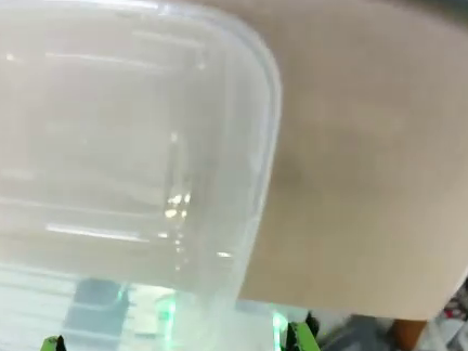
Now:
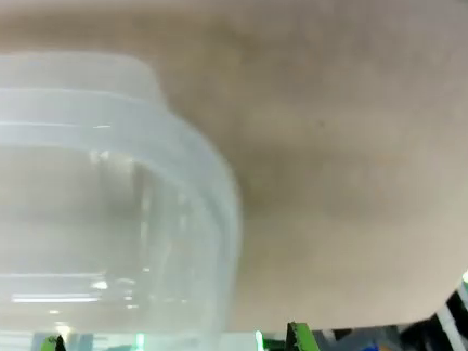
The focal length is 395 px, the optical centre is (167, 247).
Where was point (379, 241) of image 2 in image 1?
[387, 221]
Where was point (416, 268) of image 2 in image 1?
[419, 256]
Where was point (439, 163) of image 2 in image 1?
[434, 154]
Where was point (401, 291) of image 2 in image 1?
[406, 280]
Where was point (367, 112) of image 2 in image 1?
[376, 103]
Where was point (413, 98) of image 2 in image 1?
[410, 96]
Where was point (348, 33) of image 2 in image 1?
[362, 43]
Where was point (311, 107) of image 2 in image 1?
[335, 95]
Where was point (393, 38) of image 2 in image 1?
[395, 50]
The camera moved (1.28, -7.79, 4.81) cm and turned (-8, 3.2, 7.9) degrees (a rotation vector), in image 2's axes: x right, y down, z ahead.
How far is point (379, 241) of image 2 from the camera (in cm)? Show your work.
Match in image 1: (387, 221)
Lens distortion: too large to triangulate
Depth by eye: about 23.0 cm
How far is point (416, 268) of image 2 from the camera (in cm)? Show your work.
Match in image 1: (419, 256)
Lens distortion: too large to triangulate
Depth by eye: about 25.1 cm
